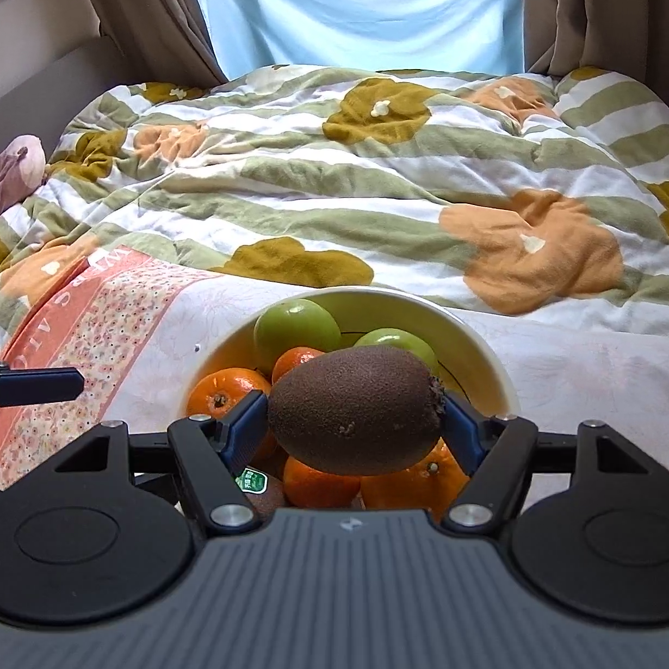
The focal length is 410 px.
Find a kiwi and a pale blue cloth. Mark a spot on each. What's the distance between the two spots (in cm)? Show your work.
Kiwi: at (363, 410), depth ≈ 11.6 cm
Pale blue cloth: at (351, 17), depth ≈ 115.7 cm
Gap across the image ≈ 101.5 cm
Depth gap = 115.7 - 11.6 = 104.1 cm
Straight-line distance = √(gap across the image² + depth gap²) = √(101.5² + 104.1²) = 145.4 cm
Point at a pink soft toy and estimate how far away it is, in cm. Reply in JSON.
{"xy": [16, 172], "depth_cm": 78.5}
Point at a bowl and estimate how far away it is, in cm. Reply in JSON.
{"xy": [472, 371], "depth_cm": 22.4}
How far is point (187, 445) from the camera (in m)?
0.080
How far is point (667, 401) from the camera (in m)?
0.202
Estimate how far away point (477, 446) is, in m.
0.094
